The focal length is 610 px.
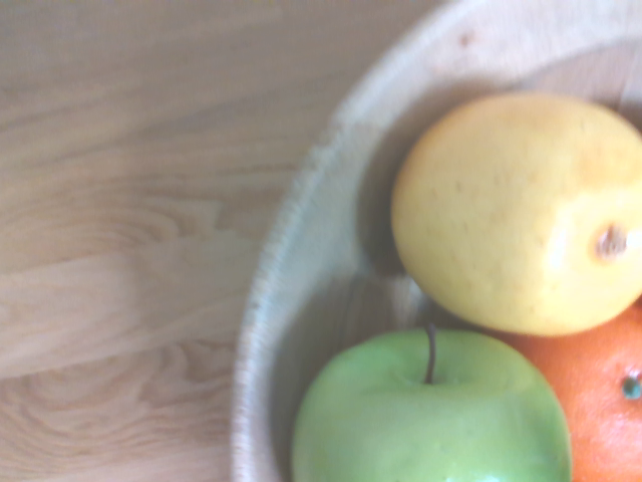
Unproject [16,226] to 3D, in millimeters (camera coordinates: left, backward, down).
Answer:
(139, -279, -4)

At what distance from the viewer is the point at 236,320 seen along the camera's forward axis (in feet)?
0.910

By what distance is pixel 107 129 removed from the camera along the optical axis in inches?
10.67

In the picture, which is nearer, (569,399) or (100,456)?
(569,399)

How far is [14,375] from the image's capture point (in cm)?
28.5

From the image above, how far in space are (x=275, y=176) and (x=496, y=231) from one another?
118 mm

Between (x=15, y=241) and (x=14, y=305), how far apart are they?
3.1 centimetres

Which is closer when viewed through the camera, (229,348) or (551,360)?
(551,360)

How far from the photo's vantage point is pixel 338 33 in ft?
0.868

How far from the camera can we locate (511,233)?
0.176 meters

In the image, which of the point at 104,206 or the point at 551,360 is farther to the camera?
the point at 104,206

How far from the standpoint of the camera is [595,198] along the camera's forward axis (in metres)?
0.171

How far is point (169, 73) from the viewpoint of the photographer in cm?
26.9

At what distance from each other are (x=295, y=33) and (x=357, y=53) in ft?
0.093

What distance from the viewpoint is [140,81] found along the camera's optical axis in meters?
0.270

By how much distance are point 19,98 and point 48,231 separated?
0.060 meters

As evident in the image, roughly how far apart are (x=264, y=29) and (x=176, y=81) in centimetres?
4.5

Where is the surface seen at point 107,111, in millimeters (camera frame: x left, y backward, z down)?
(95, -271, -54)

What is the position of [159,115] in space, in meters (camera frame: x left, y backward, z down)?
(0.072, -0.270, -0.053)

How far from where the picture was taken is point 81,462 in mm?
283

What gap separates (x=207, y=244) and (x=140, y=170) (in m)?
0.044
